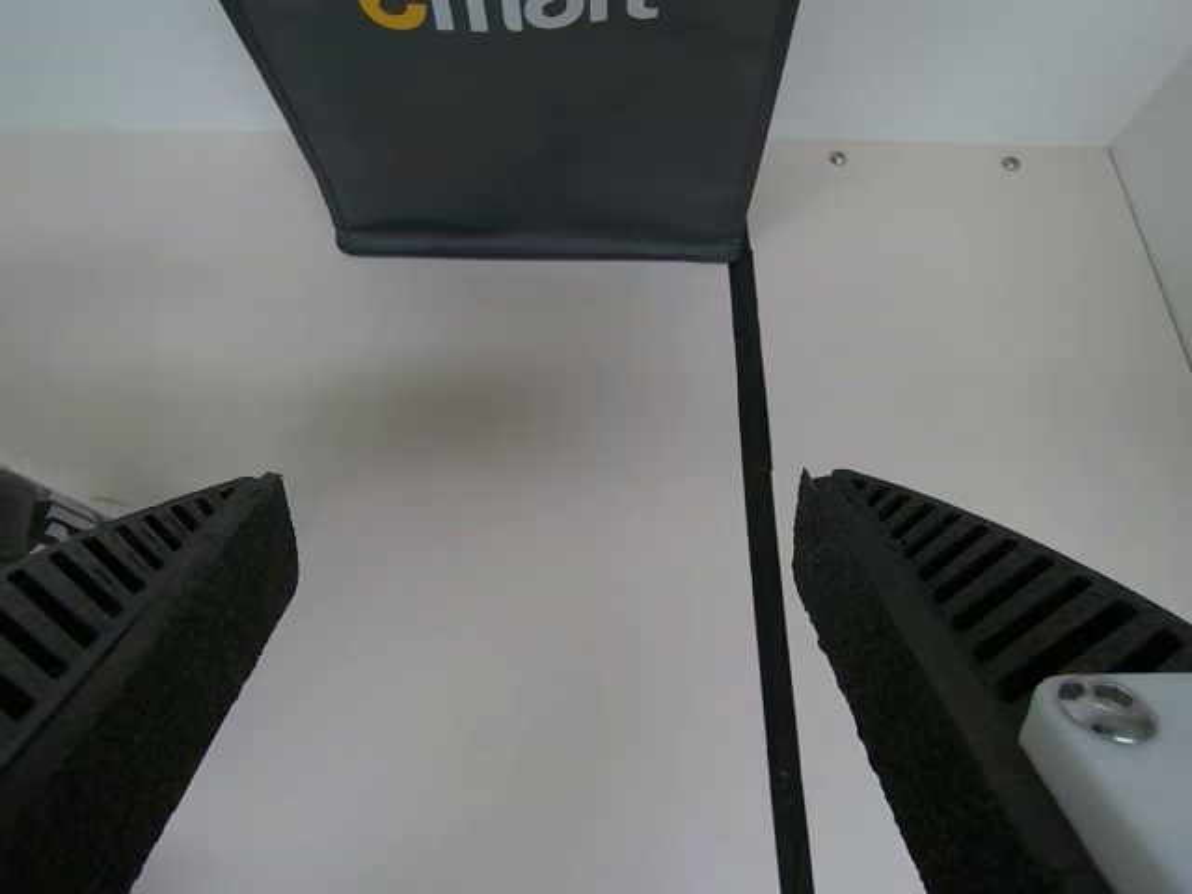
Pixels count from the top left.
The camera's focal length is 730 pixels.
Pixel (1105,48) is 8.5 centimeters above the tabletop.
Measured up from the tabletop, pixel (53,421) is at 0.0 centimeters.
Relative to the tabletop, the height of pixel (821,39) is 8.6 centimeters.
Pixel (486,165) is 7.9 centimeters above the tabletop.
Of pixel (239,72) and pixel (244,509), pixel (239,72) is lower.
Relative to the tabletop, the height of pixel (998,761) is 36.0 centimeters.
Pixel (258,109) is 2.0 centimeters above the tabletop.
